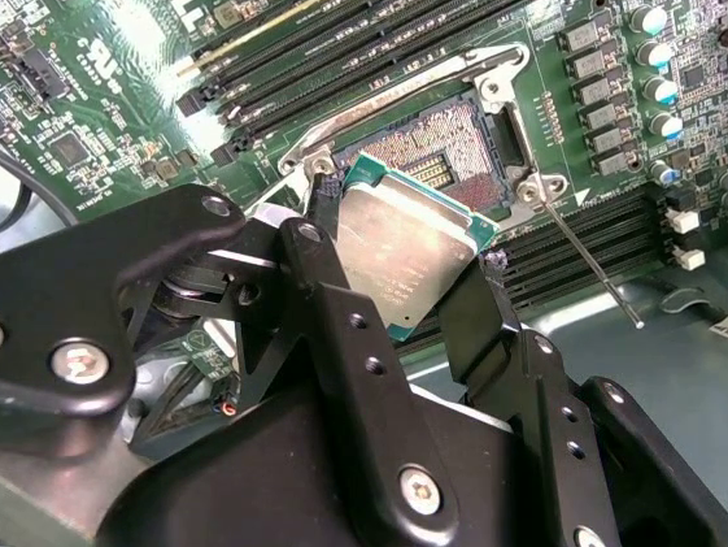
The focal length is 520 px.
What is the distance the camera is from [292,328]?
0.099 metres

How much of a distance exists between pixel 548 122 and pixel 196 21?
134 mm

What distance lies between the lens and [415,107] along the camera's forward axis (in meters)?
0.191

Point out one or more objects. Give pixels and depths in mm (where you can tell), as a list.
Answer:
- thin locking lever (587, 256)
- cpu (405, 250): 147 mm

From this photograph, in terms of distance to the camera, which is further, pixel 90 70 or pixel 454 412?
pixel 90 70

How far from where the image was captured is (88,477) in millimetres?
61

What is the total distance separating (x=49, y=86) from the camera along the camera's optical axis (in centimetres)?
18.4

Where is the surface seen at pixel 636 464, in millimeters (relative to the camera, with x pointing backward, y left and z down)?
(-101, -54, 38)

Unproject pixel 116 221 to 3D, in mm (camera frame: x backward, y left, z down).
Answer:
(-90, 44, -9)

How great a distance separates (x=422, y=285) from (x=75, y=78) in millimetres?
146

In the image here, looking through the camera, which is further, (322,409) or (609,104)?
(609,104)

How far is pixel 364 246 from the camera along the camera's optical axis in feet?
0.481

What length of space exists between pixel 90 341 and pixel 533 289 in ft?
0.677

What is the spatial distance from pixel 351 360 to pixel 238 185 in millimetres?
145

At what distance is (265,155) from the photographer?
7.93 inches

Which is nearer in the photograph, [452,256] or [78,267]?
[78,267]

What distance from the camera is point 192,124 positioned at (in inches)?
7.62

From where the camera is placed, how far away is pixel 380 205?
14.1 cm
